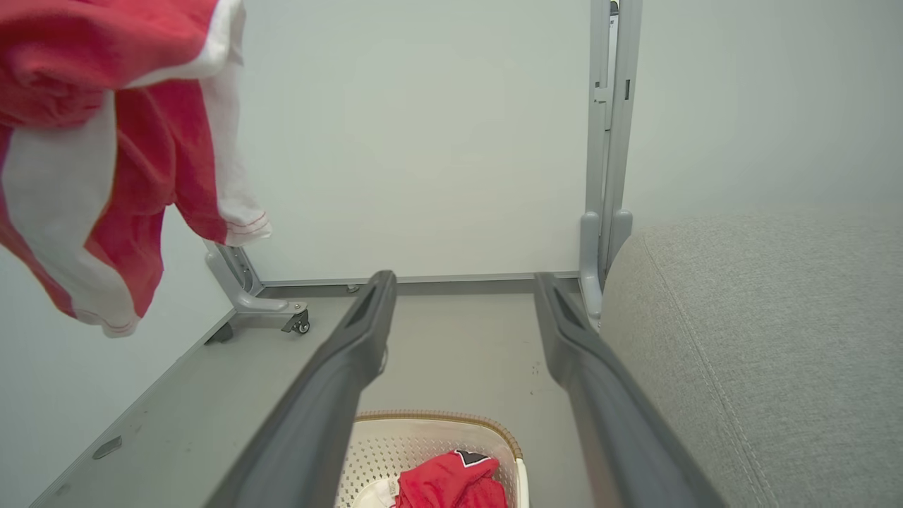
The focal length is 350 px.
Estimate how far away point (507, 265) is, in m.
0.878
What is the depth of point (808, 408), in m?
0.226
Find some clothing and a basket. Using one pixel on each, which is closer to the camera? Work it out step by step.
Clothing: at (449, 482), depth ≈ 45.7 cm
Basket: at (399, 438), depth ≈ 51.5 cm
Depths: 45.7 < 51.5
Answer: clothing
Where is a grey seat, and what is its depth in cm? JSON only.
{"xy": [753, 300], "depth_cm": 31.4}
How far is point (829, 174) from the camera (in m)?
0.641
